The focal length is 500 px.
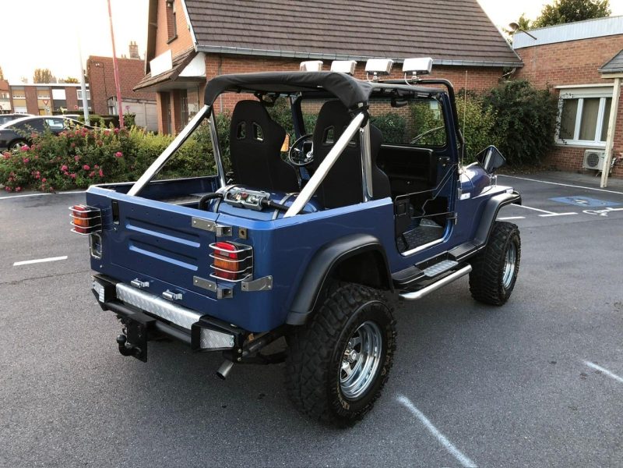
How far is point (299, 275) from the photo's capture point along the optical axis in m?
2.58

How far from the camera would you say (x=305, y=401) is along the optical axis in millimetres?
2697

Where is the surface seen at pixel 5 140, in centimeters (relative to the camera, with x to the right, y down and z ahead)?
(-1087, -330, 1756)

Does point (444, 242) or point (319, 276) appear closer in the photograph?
point (319, 276)

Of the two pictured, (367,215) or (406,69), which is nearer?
(367,215)

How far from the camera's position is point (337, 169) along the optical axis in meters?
3.29

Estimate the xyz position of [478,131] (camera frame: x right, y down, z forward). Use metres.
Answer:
(4.74, -2.91, 14.05)

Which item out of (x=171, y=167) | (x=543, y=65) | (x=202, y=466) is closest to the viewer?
(x=202, y=466)

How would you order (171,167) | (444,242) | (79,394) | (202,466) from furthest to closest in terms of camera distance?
(171,167), (444,242), (79,394), (202,466)

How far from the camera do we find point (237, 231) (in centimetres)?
240

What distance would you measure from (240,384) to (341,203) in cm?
140

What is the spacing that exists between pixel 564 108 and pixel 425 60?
44.1ft

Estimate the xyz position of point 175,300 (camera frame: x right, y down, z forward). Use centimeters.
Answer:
(-76, 37, 279)

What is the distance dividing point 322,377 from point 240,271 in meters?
0.75

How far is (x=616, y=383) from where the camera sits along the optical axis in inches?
134

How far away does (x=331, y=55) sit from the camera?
13.9 meters

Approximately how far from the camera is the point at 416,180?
434 cm

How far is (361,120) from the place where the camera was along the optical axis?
2.99m

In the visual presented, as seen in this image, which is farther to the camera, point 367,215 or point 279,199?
point 279,199

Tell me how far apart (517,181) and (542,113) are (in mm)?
2632

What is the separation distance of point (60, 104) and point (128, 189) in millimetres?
73386

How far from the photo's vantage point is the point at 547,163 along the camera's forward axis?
15.5 meters

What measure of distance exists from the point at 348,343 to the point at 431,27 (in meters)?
15.8
